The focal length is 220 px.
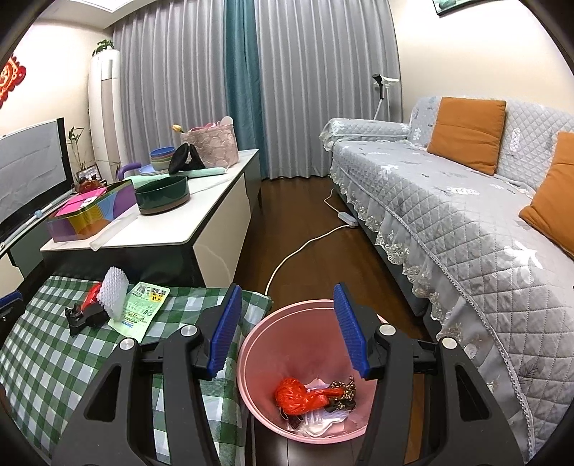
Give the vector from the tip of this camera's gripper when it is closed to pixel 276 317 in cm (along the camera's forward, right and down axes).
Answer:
(22.9, -1.9, 10.3)

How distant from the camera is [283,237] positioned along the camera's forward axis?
1150 millimetres

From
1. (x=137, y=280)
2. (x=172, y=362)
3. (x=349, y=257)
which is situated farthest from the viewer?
(x=349, y=257)

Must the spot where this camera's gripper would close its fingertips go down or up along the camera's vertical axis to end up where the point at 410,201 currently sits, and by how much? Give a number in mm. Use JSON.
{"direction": "up", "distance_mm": 135}

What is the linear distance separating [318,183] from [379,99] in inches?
43.15

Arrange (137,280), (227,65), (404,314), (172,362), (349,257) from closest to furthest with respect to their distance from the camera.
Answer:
(172,362)
(137,280)
(404,314)
(349,257)
(227,65)

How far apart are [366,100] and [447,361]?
7.655 ft

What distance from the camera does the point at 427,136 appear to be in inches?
47.11

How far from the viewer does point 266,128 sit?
6.316 ft

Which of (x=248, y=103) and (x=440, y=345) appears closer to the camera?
(x=440, y=345)

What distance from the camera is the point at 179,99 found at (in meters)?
1.699

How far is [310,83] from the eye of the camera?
171.5cm

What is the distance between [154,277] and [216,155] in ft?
1.945

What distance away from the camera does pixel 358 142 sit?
4.555ft

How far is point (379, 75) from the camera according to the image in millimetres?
1460

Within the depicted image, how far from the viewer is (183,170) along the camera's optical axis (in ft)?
2.314

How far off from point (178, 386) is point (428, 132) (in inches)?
67.71

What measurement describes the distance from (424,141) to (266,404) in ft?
5.543

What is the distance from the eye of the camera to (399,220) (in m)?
0.629

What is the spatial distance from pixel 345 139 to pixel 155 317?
5.151 ft

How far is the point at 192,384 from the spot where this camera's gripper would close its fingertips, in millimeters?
84

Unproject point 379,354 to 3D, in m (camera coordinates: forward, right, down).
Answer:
(0.067, 0.034, 0.043)

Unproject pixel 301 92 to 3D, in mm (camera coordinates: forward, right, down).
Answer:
(1760, 135, -1345)

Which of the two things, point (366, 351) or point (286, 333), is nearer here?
point (366, 351)

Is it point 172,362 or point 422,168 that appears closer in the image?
point 172,362

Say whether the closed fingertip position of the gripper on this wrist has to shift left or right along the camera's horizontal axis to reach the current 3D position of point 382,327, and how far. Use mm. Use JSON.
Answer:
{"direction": "right", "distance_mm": 37}

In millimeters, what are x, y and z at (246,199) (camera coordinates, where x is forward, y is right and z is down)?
(892, -166, -150)
